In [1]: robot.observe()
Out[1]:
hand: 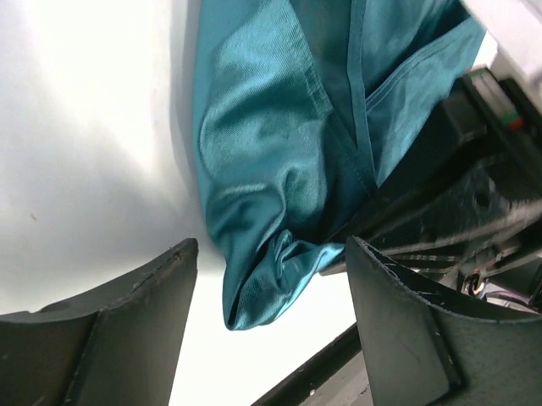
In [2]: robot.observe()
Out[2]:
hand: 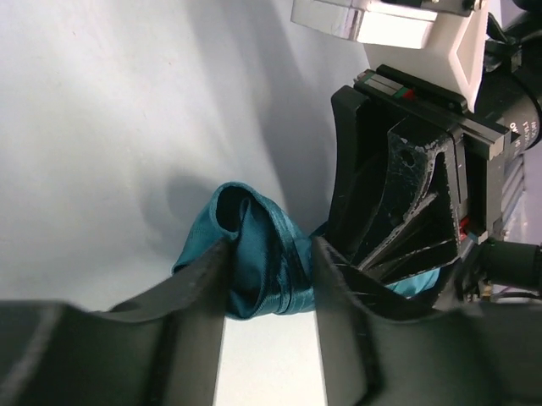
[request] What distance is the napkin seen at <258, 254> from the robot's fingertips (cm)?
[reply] approx. 1 centimeter
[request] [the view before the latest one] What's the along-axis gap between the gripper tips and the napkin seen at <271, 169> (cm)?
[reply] approx. 3 centimeters
